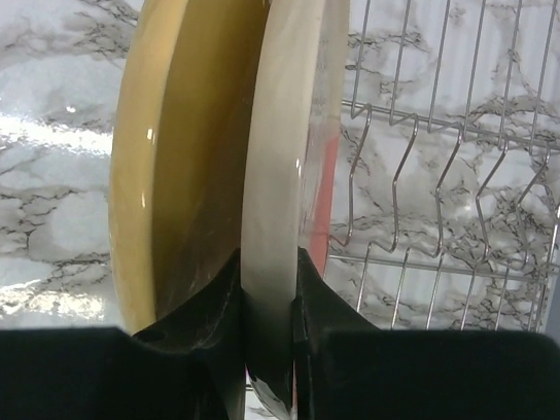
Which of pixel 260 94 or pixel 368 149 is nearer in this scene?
pixel 260 94

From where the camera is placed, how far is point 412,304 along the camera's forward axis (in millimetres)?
333

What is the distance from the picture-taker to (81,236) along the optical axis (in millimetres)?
281

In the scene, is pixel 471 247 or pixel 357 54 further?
pixel 471 247

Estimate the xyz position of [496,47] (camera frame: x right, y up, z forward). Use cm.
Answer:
(18.0, 13.4, 32.6)

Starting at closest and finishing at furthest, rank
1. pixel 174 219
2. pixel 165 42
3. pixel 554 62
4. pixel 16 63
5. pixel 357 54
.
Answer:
pixel 165 42, pixel 174 219, pixel 16 63, pixel 357 54, pixel 554 62

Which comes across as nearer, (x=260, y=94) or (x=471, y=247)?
(x=260, y=94)

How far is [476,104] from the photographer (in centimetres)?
32.7

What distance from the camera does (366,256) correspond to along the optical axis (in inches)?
12.62

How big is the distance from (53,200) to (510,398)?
0.301 m

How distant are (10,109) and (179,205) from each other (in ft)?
0.733

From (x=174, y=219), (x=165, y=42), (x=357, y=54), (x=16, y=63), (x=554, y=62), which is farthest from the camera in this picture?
(x=554, y=62)

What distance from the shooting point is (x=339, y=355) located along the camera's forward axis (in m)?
0.033

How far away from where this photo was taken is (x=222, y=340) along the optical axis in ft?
0.253

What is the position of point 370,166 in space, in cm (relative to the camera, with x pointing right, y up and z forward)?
(7.1, 3.4, 31.5)

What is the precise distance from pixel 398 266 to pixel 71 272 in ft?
0.805

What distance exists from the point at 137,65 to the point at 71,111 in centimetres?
21.3

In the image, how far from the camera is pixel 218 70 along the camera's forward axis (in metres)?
0.120

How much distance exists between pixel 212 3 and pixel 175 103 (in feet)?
0.098

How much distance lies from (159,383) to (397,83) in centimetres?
30.8

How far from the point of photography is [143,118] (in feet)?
0.303

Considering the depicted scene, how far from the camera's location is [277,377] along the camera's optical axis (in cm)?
10.8

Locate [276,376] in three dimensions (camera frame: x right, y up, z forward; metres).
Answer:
(-0.001, -0.044, 0.108)
